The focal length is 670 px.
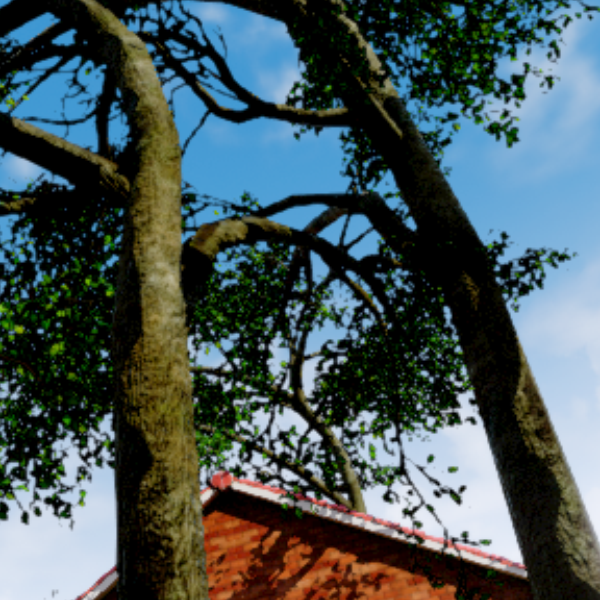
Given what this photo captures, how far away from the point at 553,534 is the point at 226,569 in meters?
7.10

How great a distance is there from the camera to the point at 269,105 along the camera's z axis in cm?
1105

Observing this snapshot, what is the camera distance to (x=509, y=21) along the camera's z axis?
723 inches

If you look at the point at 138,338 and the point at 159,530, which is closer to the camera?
the point at 159,530

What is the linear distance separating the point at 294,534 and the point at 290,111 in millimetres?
7730

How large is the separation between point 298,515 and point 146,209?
4453 millimetres

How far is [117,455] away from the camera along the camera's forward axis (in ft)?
10.1

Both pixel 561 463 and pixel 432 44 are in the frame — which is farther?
pixel 432 44

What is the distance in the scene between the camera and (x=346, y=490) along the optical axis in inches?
1424

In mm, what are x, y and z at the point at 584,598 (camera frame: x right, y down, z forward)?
(2903, 3071, 6873)

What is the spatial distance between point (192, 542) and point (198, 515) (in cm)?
15

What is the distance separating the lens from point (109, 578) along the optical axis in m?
12.2

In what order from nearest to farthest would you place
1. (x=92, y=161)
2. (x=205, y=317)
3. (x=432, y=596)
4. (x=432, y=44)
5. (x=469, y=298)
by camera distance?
(x=92, y=161) < (x=469, y=298) < (x=432, y=596) < (x=432, y=44) < (x=205, y=317)

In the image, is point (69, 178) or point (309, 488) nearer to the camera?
point (69, 178)

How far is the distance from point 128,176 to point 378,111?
6.60 metres

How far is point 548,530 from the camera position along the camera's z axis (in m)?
7.26

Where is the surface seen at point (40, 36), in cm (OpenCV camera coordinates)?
(-649, -655, 1653)

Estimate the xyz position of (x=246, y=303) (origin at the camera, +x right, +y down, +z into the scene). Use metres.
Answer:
(-1.75, 0.11, 21.38)

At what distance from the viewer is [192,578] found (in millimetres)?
2743

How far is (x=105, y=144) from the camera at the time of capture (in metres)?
8.97

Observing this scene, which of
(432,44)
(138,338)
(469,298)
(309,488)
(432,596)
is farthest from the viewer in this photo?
(309,488)

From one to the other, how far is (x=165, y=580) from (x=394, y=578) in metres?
10.4

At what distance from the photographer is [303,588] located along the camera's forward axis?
12079mm
